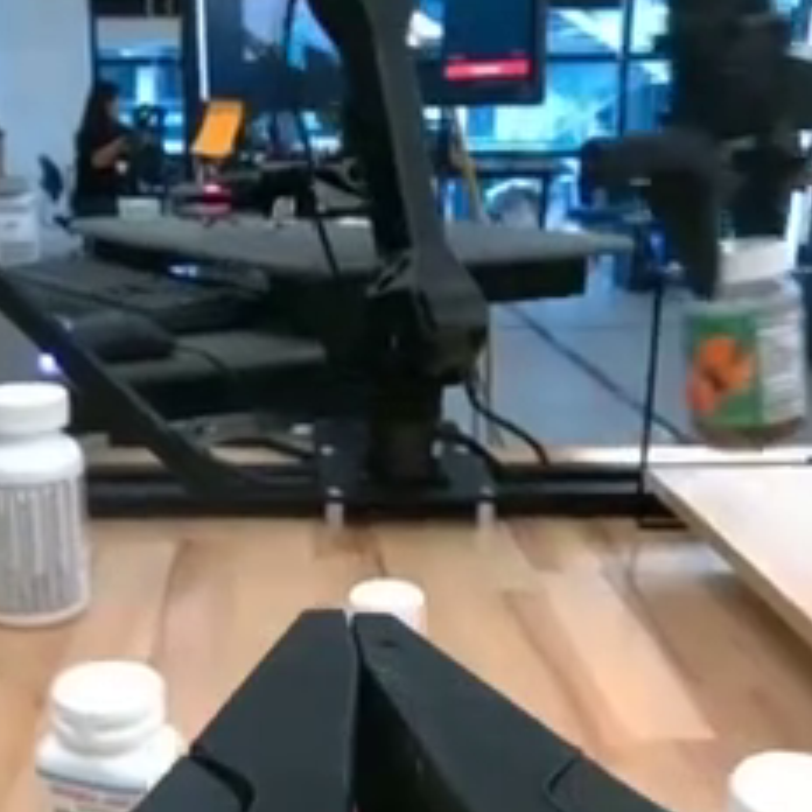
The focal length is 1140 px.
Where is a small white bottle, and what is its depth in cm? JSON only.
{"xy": [22, 467], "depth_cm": 61.8}
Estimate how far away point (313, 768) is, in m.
0.072
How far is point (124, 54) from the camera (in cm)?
469.7
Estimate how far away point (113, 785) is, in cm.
38.2
